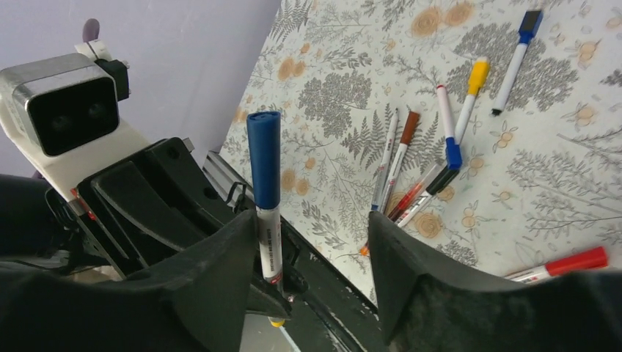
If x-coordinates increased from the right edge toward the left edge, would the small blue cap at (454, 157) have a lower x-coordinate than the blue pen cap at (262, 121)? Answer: yes
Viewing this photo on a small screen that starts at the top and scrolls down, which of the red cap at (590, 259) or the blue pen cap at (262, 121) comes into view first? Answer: the blue pen cap
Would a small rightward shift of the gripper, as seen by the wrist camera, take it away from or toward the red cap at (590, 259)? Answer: toward
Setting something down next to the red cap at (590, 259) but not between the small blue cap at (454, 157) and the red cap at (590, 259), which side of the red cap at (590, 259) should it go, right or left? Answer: right
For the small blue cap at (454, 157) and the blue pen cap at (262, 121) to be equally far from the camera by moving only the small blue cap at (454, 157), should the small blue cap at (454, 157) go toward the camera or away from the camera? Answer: toward the camera
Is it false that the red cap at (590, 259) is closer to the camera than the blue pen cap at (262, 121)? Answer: yes
